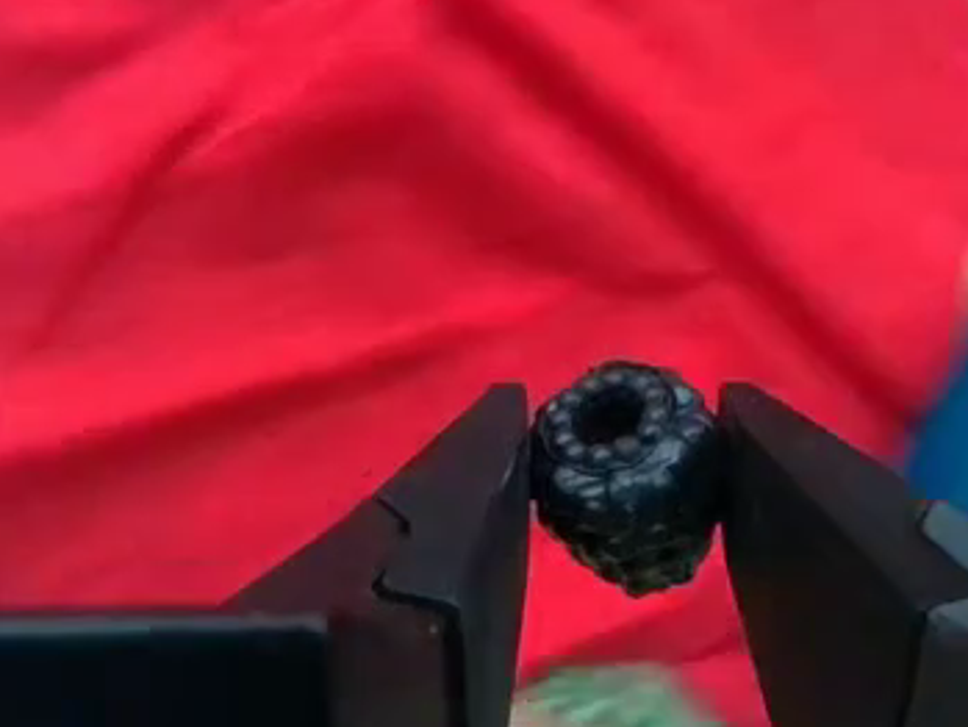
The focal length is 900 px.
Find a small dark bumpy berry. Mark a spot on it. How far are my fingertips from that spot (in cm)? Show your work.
Where the fingertips would meet: pixel (638, 431), depth ≈ 11.0 cm
Small dark bumpy berry: pixel (625, 437), depth ≈ 10.3 cm
Ahead = object depth - fingertip depth = 10.3 - 11.0 = -0.7 cm
Right of the fingertips ≈ -0.2 cm
Down from the fingertips ≈ 0.0 cm
Distance = √(ahead² + right² + down²) = √((-0.7)² + (-0.2)² + 0.0²) = 0.7 cm
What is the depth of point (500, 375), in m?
0.246
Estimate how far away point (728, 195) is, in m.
0.266
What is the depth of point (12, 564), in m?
0.205
